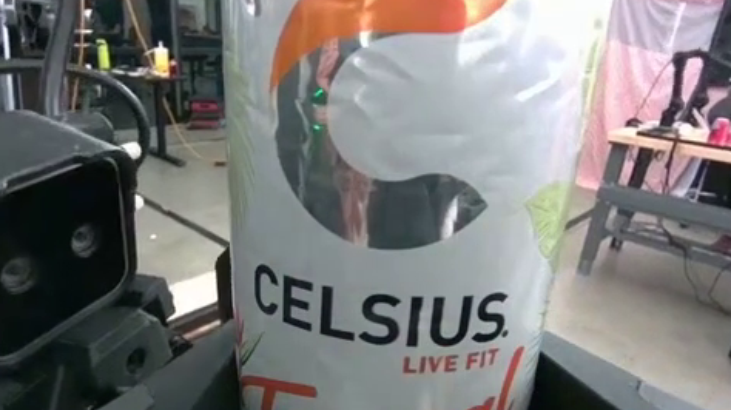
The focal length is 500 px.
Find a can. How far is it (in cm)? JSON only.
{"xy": [404, 145], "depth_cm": 6.0}
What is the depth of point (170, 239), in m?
3.09
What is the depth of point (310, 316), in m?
0.07
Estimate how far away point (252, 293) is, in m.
0.07
